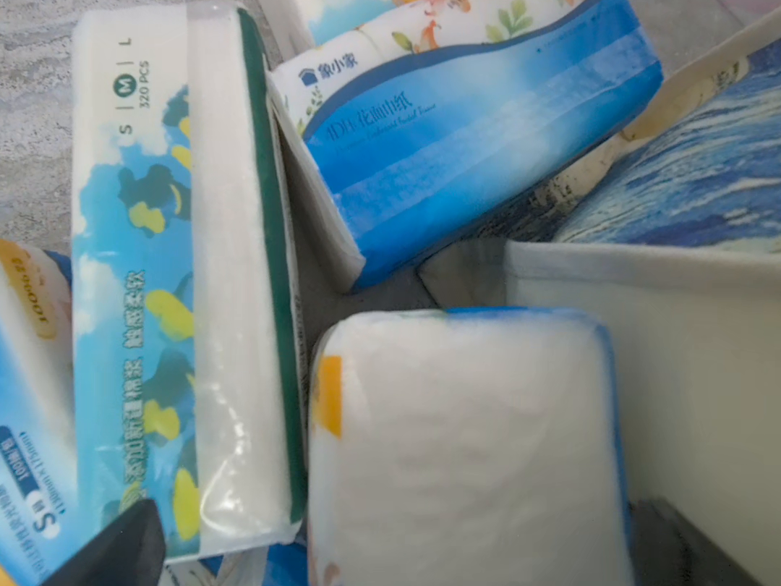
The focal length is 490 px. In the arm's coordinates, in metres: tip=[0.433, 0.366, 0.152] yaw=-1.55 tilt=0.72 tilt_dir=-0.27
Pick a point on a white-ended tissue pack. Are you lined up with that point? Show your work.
White-ended tissue pack: at (471, 566)
Going straight down, the gripper lands at: (412, 528)
Gap right in the image ≈ 0.011 m
Gap up in the image ≈ -0.005 m
Image right, in the arm's axes = (cos(yaw), sin(yaw)) = (cos(-1.55), sin(-1.55)) = (0.021, -1.000)
Image up, in the arm's axes = (-sin(yaw), cos(yaw)) = (1.000, 0.021)
Move = gap right × image right + gap up × image up = 0.011 × (0.021, -1.000) + (-0.005) × (1.000, 0.021) = (-0.005, -0.011) m
Goal = tip + move = (0.433, 0.366) + (-0.005, -0.011) = (0.428, 0.355) m
Length of the move = √((-0.005)² + (-0.011)²) = 0.012 m
Lined up (within 0.02 m)? 0.012 < 0.02, so yes
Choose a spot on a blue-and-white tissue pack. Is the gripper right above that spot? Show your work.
Blue-and-white tissue pack: at (466, 92)
Going straight down, the gripper lands at: (412, 528)
Gap right in the image ≈ 0.027 m
Gap up in the image ≈ 0.111 m
Image right, in the arm's axes = (cos(yaw), sin(yaw)) = (cos(-1.55), sin(-1.55)) = (0.021, -1.000)
Image up, in the arm's axes = (-sin(yaw), cos(yaw)) = (1.000, 0.021)
Move = gap right × image right + gap up × image up = 0.027 × (0.021, -1.000) + 0.111 × (1.000, 0.021) = (0.112, -0.025) m
Goal = tip + move = (0.433, 0.366) + (0.112, -0.025) = (0.545, 0.341) m
Length of the move = √(0.112² + (-0.025)²) = 0.115 m
Lined up (within 0.02 m)? 0.115 ≥ 0.02, so no
